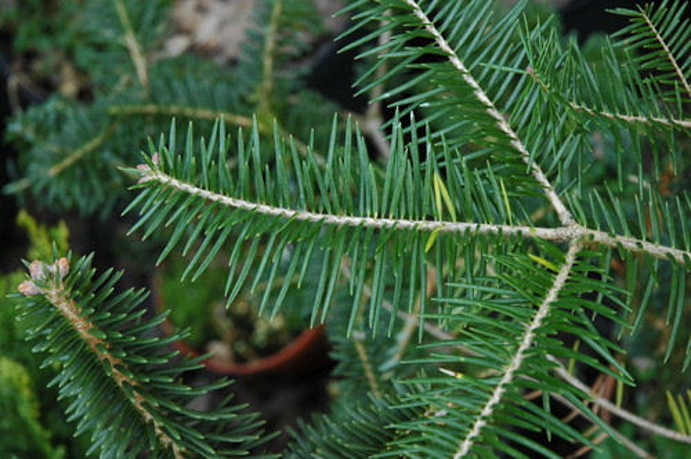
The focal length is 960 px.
Question: Let me know the depth of the brown plant pot.
Answer: 0.746 meters from the camera.

Question: Let me know the depth of the spot at pixel (520, 286).
Answer: 0.388 meters from the camera.

Question: Let me know the depth of the spot at pixel (98, 322).
Answer: 0.401 meters from the camera.

